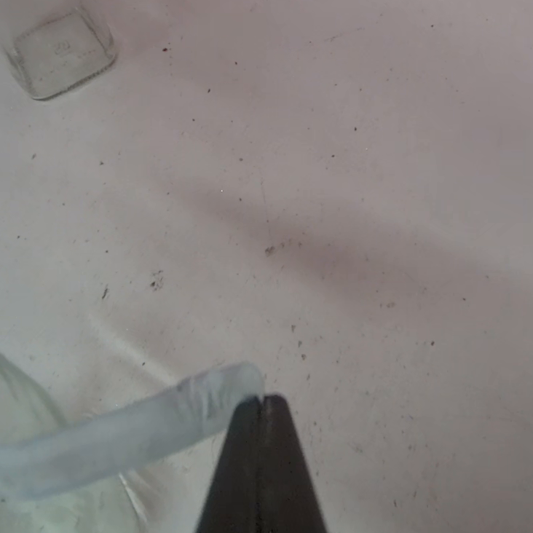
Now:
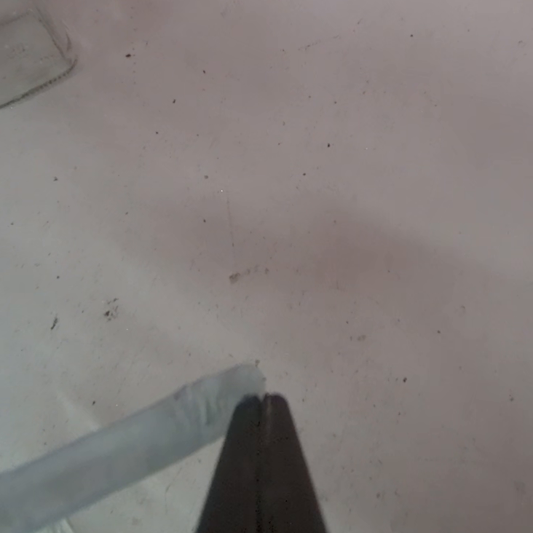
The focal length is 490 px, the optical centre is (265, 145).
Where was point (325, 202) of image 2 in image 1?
[353, 181]
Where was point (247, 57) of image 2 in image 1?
[276, 49]
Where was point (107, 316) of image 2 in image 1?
[153, 286]
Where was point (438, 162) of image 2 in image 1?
[460, 143]
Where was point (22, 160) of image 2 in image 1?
[71, 146]
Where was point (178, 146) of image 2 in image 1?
[213, 132]
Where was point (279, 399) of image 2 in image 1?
on the gripper
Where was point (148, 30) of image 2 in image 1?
[182, 26]
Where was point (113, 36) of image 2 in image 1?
[150, 32]
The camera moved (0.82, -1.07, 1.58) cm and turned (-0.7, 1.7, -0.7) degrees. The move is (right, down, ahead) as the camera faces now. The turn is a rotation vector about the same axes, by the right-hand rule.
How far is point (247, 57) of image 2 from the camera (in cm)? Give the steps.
Same point in image 1: (276, 49)
Lens distortion: small, but non-square pixels can throw off triangulation
Depth ≈ 26.8 cm
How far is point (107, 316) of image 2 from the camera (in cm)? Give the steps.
Same point in image 1: (153, 286)
Lens distortion: small, but non-square pixels can throw off triangulation
Depth ≈ 20.7 cm
